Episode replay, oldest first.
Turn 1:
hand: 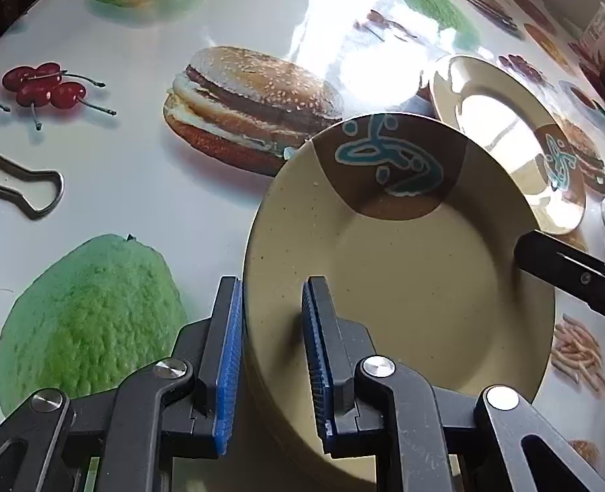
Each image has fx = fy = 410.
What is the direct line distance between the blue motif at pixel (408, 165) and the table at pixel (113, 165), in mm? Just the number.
126
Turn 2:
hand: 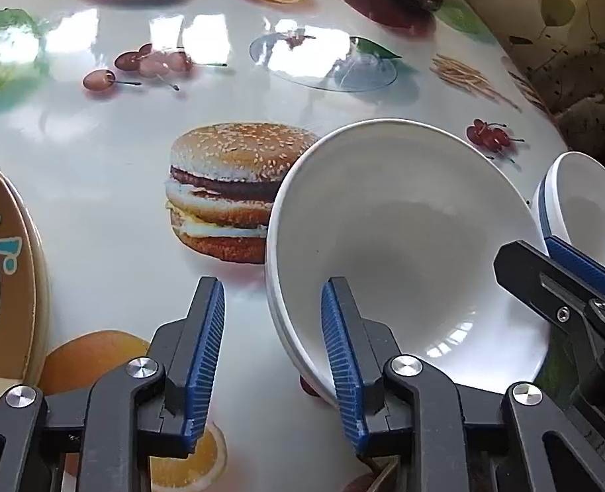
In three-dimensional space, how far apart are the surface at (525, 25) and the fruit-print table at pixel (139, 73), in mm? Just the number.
494
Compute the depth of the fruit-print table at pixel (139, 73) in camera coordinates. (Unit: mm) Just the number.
208
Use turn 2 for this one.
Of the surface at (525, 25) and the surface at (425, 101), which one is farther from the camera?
surface at (525, 25)
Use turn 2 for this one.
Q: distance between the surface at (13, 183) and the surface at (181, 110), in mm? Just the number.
99
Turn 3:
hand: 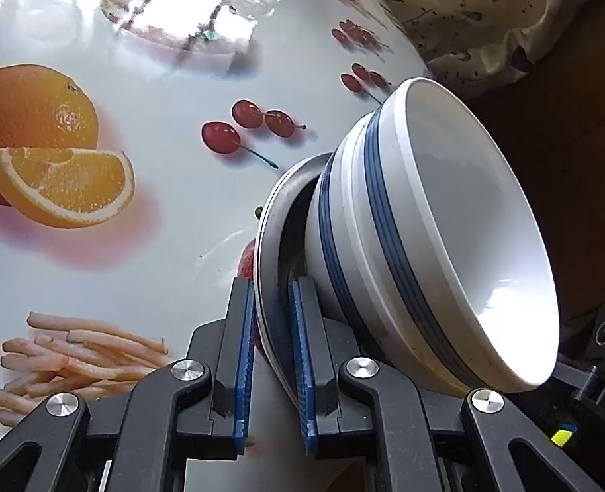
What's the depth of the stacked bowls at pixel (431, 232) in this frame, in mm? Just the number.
92
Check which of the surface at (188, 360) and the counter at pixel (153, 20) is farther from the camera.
counter at pixel (153, 20)
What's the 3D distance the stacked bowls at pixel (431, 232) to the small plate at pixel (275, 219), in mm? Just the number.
60
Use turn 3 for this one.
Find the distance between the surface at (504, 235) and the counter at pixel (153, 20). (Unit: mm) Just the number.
206
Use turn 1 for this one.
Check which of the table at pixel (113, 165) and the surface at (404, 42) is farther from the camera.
surface at (404, 42)
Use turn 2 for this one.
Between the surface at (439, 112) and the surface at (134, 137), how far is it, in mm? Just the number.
209
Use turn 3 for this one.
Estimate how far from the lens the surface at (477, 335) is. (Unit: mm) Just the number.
92
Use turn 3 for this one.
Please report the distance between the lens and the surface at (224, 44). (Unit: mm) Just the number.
208
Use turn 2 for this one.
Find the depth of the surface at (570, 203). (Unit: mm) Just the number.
215
